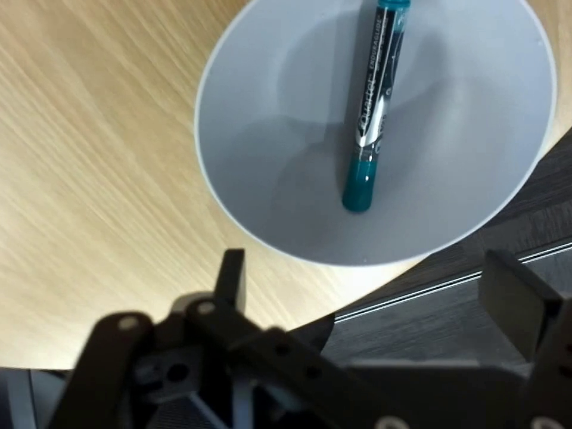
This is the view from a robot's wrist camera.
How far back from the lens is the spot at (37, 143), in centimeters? approx. 28.6cm
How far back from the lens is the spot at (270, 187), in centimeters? approx. 26.8cm
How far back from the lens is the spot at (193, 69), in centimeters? approx. 25.5cm
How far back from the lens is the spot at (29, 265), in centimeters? approx. 35.6cm
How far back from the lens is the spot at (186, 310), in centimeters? approx. 11.3cm
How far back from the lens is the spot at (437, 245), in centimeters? approx. 25.8cm
